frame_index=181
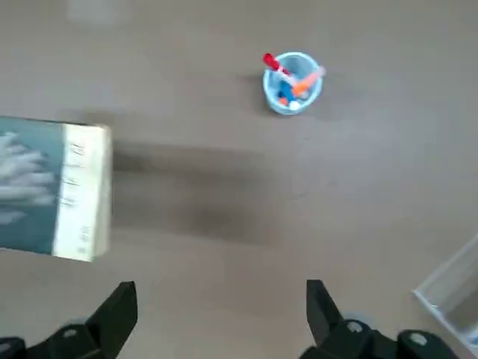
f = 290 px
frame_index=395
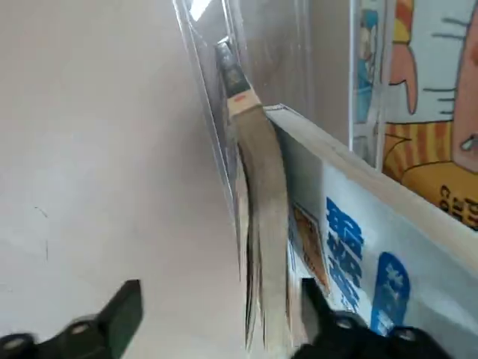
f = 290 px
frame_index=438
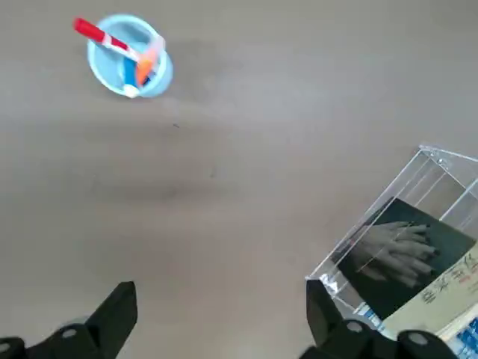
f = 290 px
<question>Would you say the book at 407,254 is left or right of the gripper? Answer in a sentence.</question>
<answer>Relative to the end effector, the book at 407,254 falls on the right.</answer>
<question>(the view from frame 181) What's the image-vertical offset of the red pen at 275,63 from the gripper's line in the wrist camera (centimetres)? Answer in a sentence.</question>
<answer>Viewed through the wrist-mounted camera, the red pen at 275,63 is displaced vertically from the gripper's boresight by 19.9 cm up.</answer>
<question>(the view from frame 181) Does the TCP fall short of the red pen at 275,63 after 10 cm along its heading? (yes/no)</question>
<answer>yes</answer>
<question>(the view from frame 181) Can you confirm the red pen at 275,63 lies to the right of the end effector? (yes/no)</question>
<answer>yes</answer>
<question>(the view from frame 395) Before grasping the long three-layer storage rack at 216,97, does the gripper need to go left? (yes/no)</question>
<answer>yes</answer>
